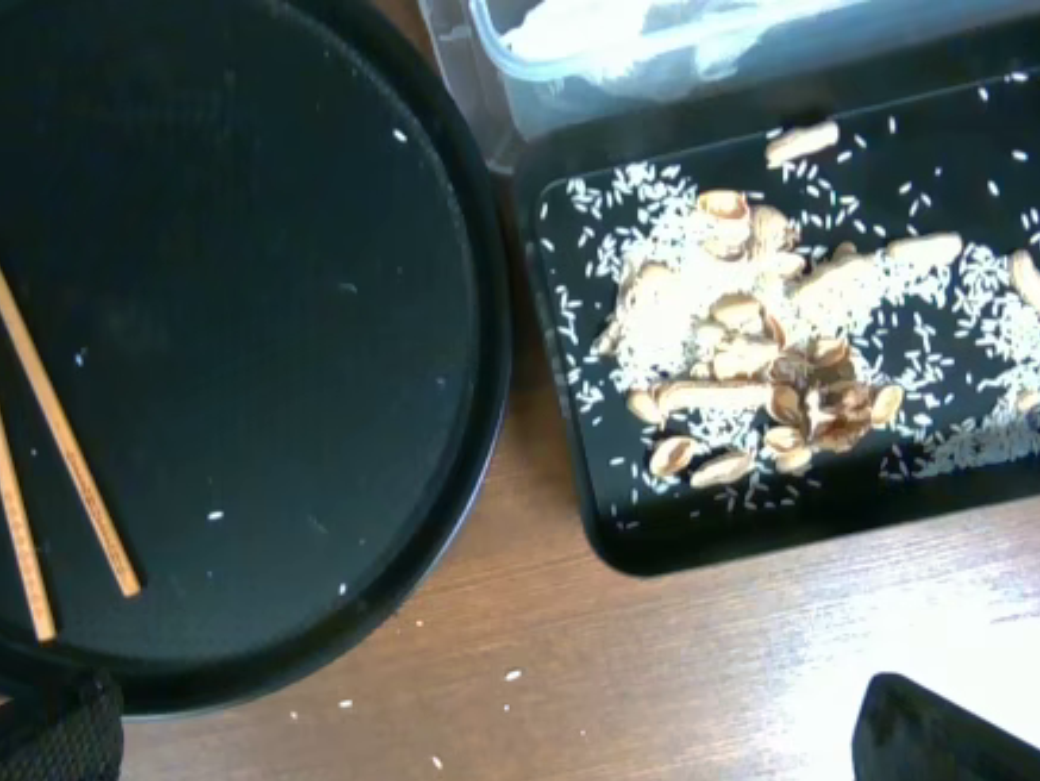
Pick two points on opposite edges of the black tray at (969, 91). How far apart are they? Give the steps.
True span ~ 20.0 cm
Edge pixels: (840, 67), (933, 512)
Apparent span = sqrt((933 - 840)**2 + (512 - 67)**2) = 455 px
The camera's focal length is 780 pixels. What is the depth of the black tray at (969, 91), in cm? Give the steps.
Distance from the camera = focal length * true span / apparent span = 780 * 20.0 / 455 = 34.3 cm
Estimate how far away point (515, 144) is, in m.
0.35
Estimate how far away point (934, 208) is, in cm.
34.4
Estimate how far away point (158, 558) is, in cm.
36.7
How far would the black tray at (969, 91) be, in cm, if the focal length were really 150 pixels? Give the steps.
Distance from the camera = focal length * true span / apparent span = 150 * 20.0 / 455 = 6.6 cm
